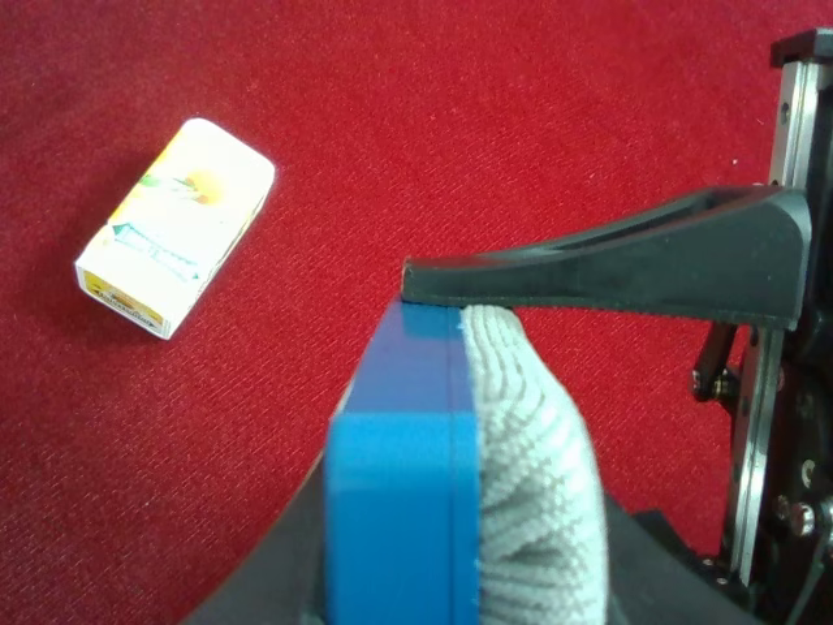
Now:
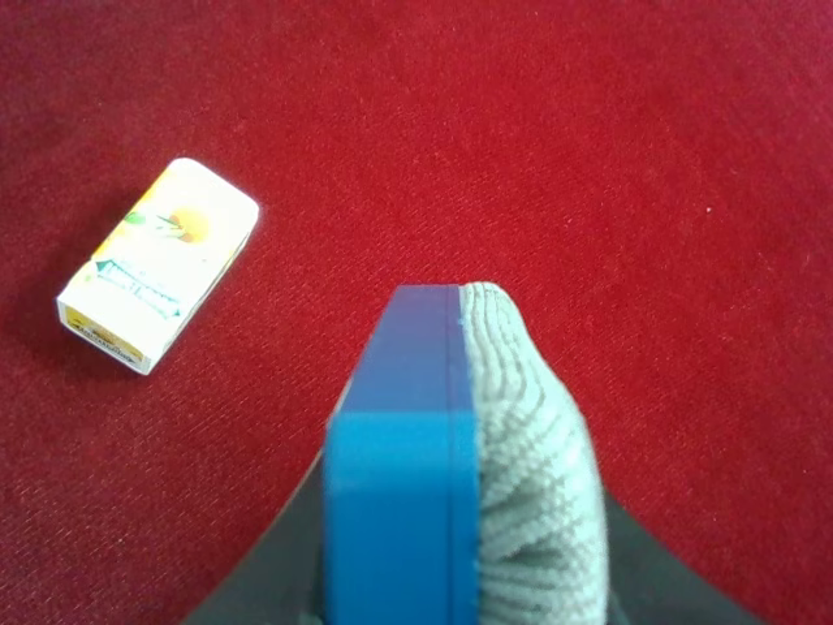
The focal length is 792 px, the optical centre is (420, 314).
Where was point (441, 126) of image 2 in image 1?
[459, 82]
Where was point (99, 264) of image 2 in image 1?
[116, 228]
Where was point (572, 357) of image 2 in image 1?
[595, 315]
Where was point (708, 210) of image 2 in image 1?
[734, 162]
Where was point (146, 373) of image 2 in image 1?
[167, 337]
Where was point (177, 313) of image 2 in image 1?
[196, 276]
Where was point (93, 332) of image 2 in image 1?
[112, 297]
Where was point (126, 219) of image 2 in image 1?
[142, 182]
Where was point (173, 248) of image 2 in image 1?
[190, 209]
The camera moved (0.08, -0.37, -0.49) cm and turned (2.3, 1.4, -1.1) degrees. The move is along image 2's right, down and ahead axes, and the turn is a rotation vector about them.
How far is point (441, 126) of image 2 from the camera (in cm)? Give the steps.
In image 1: (459, 82)
Lens distortion: small
Corrected for the turn = (459, 82) rotated by (-2.3, -1.4, 1.1) degrees = (443, 117)
Disparity in y = 117 - 126 = -9 px, too small to triangulate
Depth by eye ≈ 43.6 cm
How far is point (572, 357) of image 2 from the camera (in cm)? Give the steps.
In image 1: (595, 315)
Lens distortion: small
Corrected for the turn = (595, 315) rotated by (-2.3, -1.4, 1.1) degrees = (575, 350)
Disparity in y = 350 - 357 = -7 px, too small to triangulate
Depth by eye ≈ 42.5 cm
